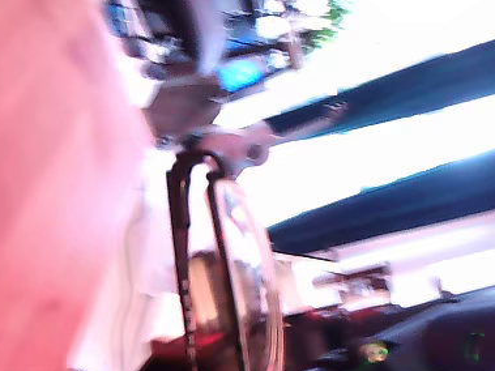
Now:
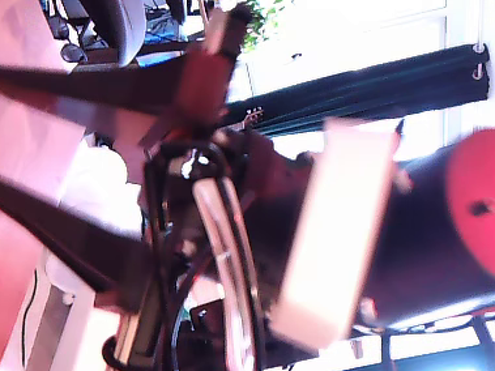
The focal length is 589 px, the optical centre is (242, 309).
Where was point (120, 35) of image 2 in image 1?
[199, 46]
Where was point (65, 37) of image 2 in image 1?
[143, 56]
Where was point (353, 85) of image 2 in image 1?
[447, 68]
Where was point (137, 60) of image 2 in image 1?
[219, 71]
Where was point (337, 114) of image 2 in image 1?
[431, 100]
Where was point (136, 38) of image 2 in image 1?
[215, 46]
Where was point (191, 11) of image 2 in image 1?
[268, 12]
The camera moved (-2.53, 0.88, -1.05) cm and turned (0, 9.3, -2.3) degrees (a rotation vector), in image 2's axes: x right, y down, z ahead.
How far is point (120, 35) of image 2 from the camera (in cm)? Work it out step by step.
Same point in image 1: (199, 46)
Lens distortion: small
Without the rotation = (199, 46) rotated by (0, -9.3, 2.3) degrees = (112, 36)
Shift in x = 112 - 120 = -8 px, too small to triangulate
Estimated depth ~ 204.0 cm
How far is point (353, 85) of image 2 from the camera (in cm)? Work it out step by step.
Same point in image 1: (447, 68)
Lens distortion: small
Without the rotation = (447, 68) rotated by (0, -9.3, 2.3) degrees = (354, 84)
Shift in x = 354 - 353 = 1 px, too small to triangulate
Estimated depth ~ 380.4 cm
